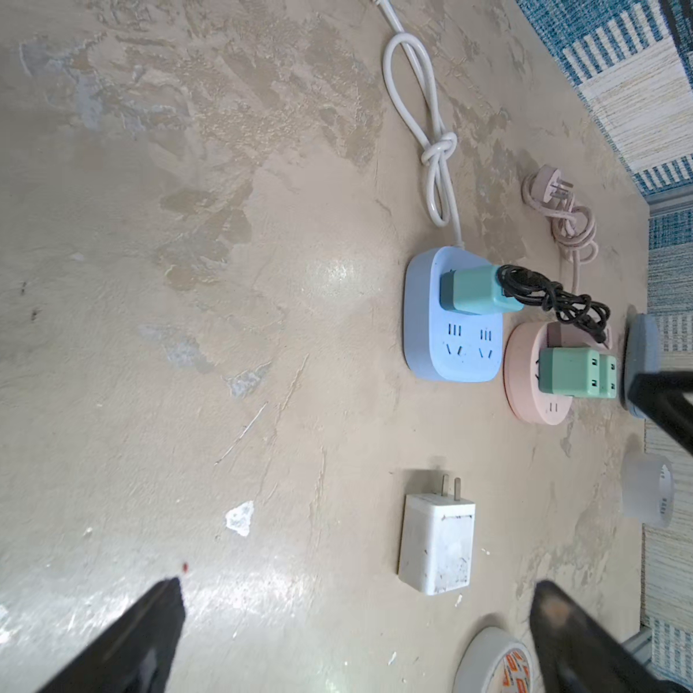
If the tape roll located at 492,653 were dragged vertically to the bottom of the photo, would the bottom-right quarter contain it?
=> yes
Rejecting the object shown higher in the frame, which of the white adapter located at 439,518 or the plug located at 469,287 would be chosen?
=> the white adapter
